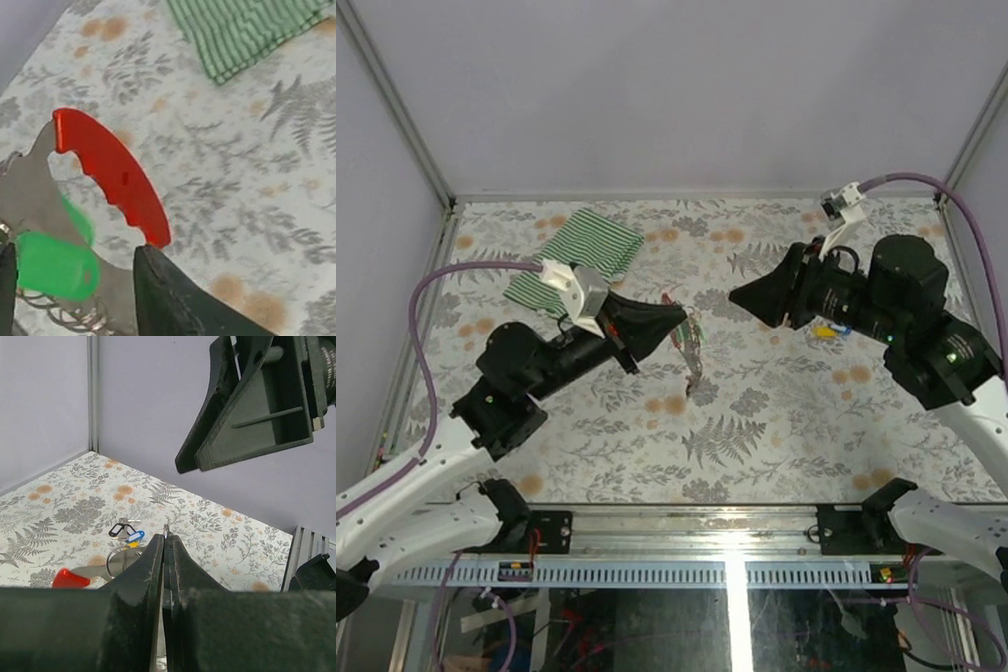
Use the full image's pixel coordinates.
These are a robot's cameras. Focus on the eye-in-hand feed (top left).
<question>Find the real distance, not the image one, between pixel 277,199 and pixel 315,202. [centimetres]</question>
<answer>3.5 centimetres</answer>
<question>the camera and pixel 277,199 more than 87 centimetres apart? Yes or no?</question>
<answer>No</answer>
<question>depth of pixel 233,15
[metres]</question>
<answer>0.641 metres</answer>
